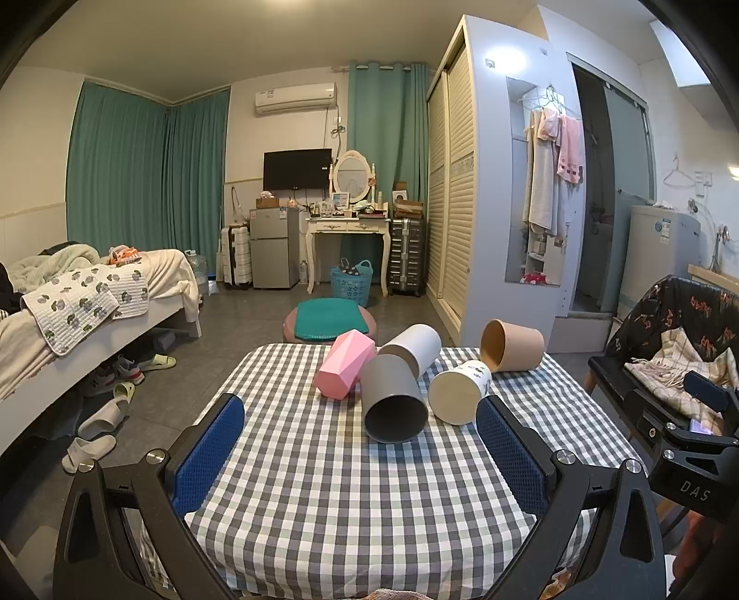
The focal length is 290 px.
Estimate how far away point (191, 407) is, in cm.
102.9
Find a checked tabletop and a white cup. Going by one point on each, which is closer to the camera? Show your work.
Checked tabletop: at (324, 499), depth ≈ 22.2 cm
White cup: at (416, 349), depth ≈ 38.5 cm
Depths: 22.2 < 38.5
Closer: checked tabletop
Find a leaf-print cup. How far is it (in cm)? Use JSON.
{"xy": [457, 393], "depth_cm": 31.2}
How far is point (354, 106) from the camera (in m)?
2.360
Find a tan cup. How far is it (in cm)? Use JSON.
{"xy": [511, 346], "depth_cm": 38.3}
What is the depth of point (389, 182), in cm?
261.1
